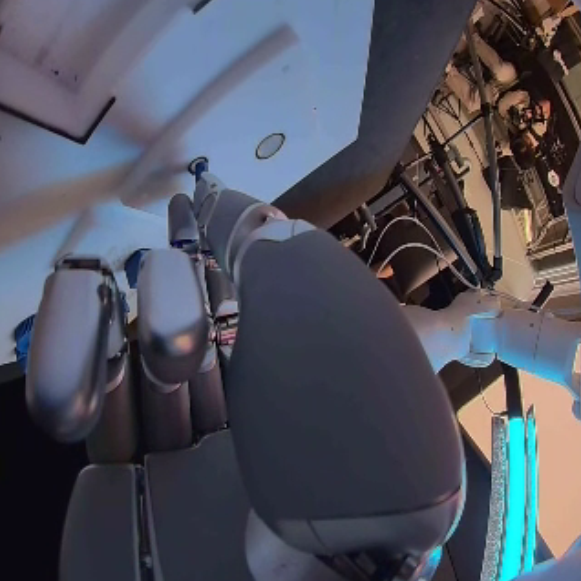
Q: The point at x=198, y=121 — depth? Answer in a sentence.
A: It's roughly 10.3 cm from the lens.
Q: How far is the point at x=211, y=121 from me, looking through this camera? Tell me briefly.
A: 10.9 cm.
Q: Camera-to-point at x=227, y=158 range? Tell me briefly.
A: Looks like 14.4 cm.
